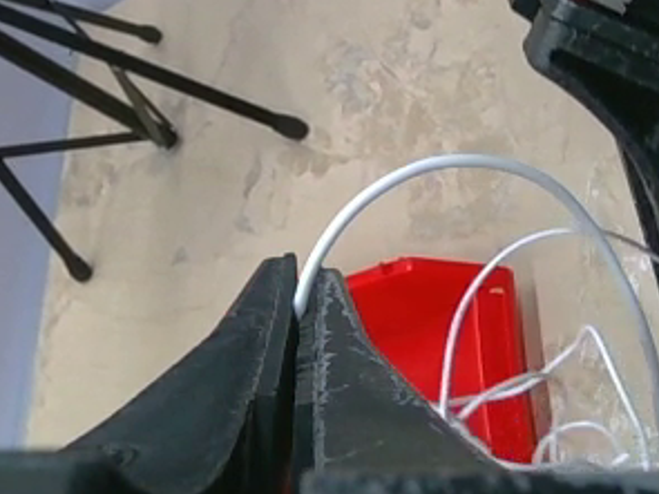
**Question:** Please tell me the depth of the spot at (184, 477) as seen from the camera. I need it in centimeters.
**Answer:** Close to 6.7 cm.

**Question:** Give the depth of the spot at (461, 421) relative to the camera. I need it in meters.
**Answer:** Approximately 0.522 m.

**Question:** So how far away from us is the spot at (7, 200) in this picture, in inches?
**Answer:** Maybe 34.6 in.

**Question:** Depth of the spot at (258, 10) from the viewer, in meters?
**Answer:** Depth: 0.798 m.

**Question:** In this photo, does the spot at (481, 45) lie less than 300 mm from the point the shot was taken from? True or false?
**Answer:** false

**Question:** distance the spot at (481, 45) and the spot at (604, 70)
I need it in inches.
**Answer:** Somewhere around 17.9 in.

